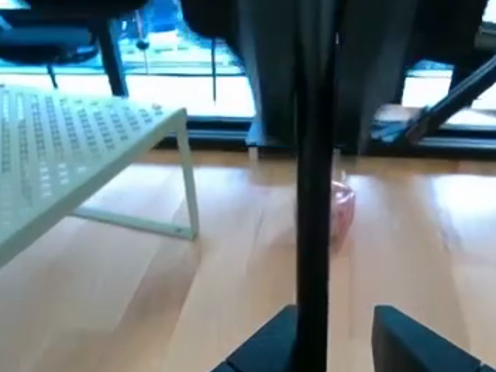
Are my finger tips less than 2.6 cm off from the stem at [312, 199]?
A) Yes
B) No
B

